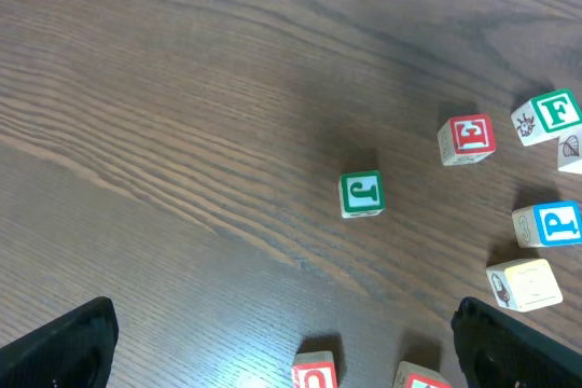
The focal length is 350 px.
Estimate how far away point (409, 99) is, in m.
0.304
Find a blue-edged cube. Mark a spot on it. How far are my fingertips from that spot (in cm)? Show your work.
Where the fingertips would meet: at (278, 318), depth ≈ 9.5 cm
Blue-edged cube: at (549, 222), depth ≈ 24.5 cm
Ahead = object depth - fingertip depth = 24.5 - 9.5 = 15.0 cm
Right of the fingertips ≈ 19.0 cm
Down from the fingertips ≈ -1.4 cm
Straight-line distance = √(ahead² + right² + down²) = √(15.0² + 19.0² + (-1.4)²) = 24.2 cm
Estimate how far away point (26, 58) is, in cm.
35.9
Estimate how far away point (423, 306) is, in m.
0.272
